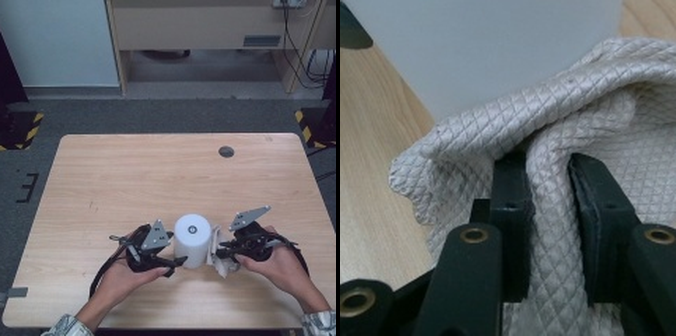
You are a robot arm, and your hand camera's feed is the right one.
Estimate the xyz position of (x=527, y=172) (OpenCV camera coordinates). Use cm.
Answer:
(0.5, 0.1, 9.0)

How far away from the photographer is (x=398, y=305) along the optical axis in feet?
0.204

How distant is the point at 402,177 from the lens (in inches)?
3.82

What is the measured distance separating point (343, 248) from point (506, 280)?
4.74 inches

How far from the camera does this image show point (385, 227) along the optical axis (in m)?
0.166

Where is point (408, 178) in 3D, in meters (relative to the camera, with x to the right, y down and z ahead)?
(-0.028, 0.003, 0.097)

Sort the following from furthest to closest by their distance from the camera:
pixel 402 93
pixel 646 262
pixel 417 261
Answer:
pixel 402 93, pixel 417 261, pixel 646 262

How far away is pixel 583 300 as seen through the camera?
0.076 metres

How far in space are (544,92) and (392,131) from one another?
12.4 cm

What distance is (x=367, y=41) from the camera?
0.404 ft

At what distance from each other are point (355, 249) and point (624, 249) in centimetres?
13.6

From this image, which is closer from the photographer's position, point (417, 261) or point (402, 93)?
point (417, 261)

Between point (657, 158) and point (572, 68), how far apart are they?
4.5cm

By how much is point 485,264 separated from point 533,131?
4.3 cm

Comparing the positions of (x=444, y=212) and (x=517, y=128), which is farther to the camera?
(x=444, y=212)

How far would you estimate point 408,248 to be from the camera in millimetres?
160

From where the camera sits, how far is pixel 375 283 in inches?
2.44

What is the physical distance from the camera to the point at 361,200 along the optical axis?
17.4 cm

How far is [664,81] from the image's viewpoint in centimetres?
8.7

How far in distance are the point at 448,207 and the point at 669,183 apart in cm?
7.4

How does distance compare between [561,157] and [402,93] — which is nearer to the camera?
[561,157]

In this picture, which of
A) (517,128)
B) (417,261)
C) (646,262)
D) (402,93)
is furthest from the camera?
(402,93)

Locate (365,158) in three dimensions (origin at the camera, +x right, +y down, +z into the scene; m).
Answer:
(-0.075, -0.005, 0.183)
